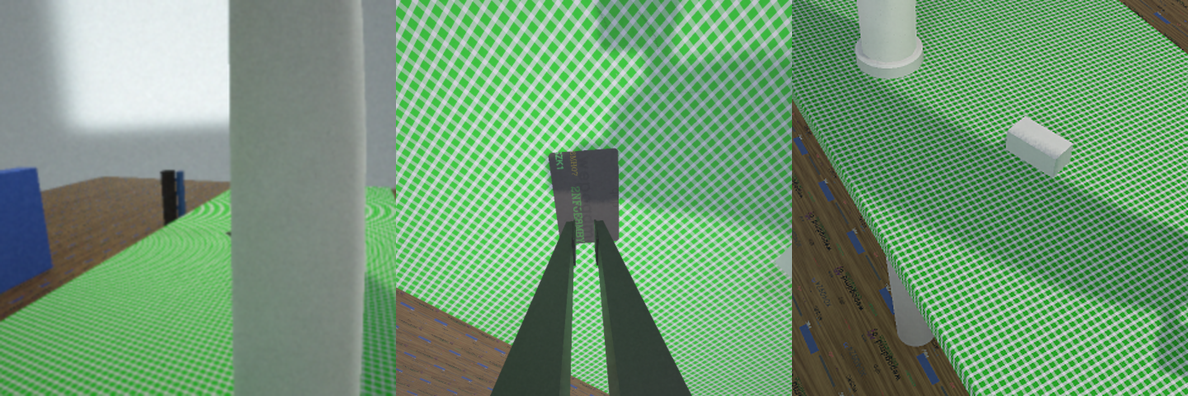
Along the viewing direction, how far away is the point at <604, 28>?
Around 15.3 centimeters.
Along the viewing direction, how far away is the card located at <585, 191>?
Around 20.0 centimeters.
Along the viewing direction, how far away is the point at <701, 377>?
Around 32.6 centimeters.
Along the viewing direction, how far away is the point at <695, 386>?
Around 33.6 centimeters.
